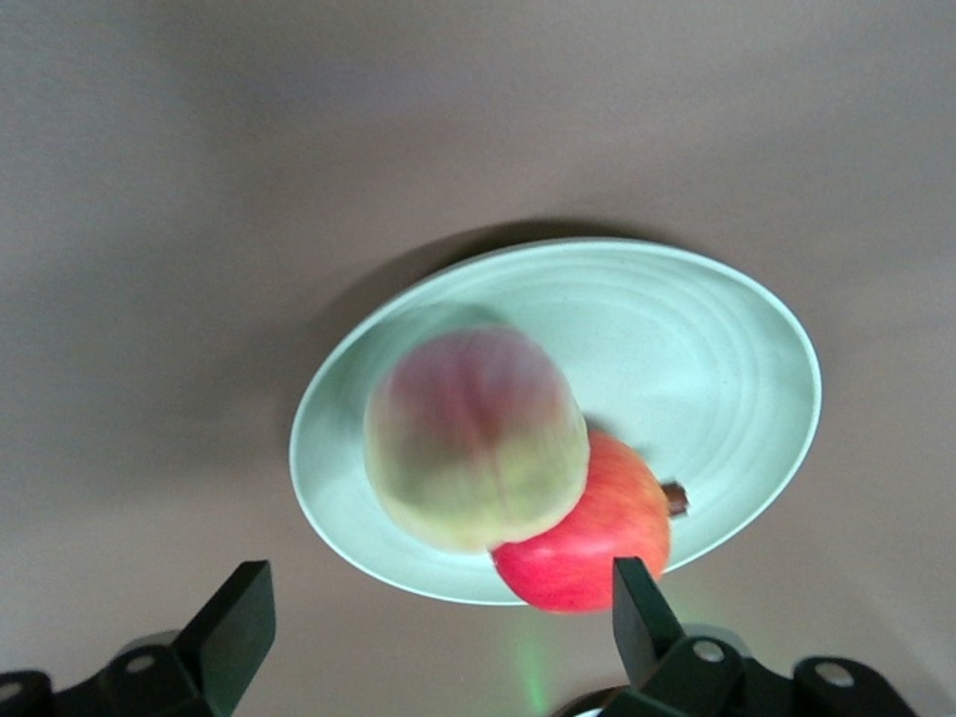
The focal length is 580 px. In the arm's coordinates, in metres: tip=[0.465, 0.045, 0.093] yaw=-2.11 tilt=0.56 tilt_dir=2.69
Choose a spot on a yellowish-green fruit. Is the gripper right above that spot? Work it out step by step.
Yellowish-green fruit: at (475, 441)
Spot straight below the gripper: (442, 489)
Error right in the picture ≈ 0.011 m
Error up in the picture ≈ 0.013 m
Picture right, in the arm's axes = (cos(yaw), sin(yaw)) = (cos(-2.11), sin(-2.11)) = (-0.513, -0.858)
Picture up, in the arm's axes = (-sin(yaw), cos(yaw)) = (0.858, -0.513)
Move = error right × picture right + error up × picture up = 0.011 × (-0.513, -0.858) + 0.013 × (0.858, -0.513) = (0.006, -0.016) m
Goal = tip + move = (0.465, 0.045) + (0.006, -0.016) = (0.471, 0.029) m
Distance to move = √(0.006² + (-0.016)²) = 0.017 m
Lined up (within 0.02 m)? 0.017 < 0.02, so yes
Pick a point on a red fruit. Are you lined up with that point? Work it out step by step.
Red fruit: at (598, 531)
Spot straight below the gripper: (442, 489)
Error right in the picture ≈ 0.058 m
Error up in the picture ≈ -0.040 m
Picture right, in the arm's axes = (cos(yaw), sin(yaw)) = (cos(-2.11), sin(-2.11)) = (-0.513, -0.858)
Picture up, in the arm's axes = (-sin(yaw), cos(yaw)) = (0.858, -0.513)
Move = error right × picture right + error up × picture up = 0.058 × (-0.513, -0.858) + (-0.040) × (0.858, -0.513) = (-0.064, -0.029) m
Goal = tip + move = (0.465, 0.045) + (-0.064, -0.029) = (0.401, 0.016) m
Distance to move = √((-0.064)² + (-0.029)²) = 0.070 m
Lined up (within 0.02 m)? 0.070 ≥ 0.02, so no
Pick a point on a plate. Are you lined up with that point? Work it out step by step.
Plate: at (702, 359)
Spot straight below the gripper: (442, 489)
Error right in the picture ≈ 0.111 m
Error up in the picture ≈ -0.004 m
Picture right, in the arm's axes = (cos(yaw), sin(yaw)) = (cos(-2.11), sin(-2.11)) = (-0.513, -0.858)
Picture up, in the arm's axes = (-sin(yaw), cos(yaw)) = (0.858, -0.513)
Move = error right × picture right + error up × picture up = 0.111 × (-0.513, -0.858) + (-0.004) × (0.858, -0.513) = (-0.060, -0.093) m
Goal = tip + move = (0.465, 0.045) + (-0.060, -0.093) = (0.405, -0.048) m
Distance to move = √((-0.060)² + (-0.093)²) = 0.111 m
Lined up (within 0.02 m)? 0.111 ≥ 0.02, so no
